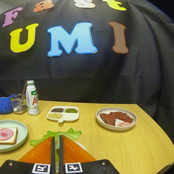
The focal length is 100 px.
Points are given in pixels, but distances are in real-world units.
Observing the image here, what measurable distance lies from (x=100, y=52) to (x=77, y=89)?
35.5 centimetres

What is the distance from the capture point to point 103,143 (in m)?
0.292

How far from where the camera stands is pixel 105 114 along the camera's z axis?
0.495 metres

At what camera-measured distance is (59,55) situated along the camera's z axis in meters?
0.687

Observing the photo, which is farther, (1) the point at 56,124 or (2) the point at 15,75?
(2) the point at 15,75

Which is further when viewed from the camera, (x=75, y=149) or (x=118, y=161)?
(x=118, y=161)

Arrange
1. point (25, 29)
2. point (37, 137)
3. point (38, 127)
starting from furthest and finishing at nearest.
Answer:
point (25, 29) → point (38, 127) → point (37, 137)

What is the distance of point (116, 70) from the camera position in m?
0.712

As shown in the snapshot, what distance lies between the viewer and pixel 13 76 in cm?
70.9

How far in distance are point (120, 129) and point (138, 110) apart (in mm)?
304

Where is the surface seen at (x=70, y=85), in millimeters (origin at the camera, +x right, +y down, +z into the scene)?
(-117, -11, 722)

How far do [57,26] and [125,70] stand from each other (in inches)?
24.95

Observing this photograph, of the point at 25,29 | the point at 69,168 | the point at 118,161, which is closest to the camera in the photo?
the point at 69,168

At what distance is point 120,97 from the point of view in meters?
0.747

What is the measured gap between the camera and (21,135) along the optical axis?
264mm

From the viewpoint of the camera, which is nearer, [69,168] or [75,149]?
[69,168]

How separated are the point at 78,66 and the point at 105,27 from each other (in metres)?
0.423

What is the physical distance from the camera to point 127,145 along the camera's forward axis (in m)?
0.278

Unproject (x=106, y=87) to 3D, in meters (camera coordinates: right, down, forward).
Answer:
(0.141, 0.005, 0.734)

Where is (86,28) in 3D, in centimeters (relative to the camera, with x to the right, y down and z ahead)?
(3.5, -49.4, 64.2)

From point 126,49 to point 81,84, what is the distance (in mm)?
469

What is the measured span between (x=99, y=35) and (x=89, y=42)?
11.0 centimetres

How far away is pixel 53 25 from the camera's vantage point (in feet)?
2.140
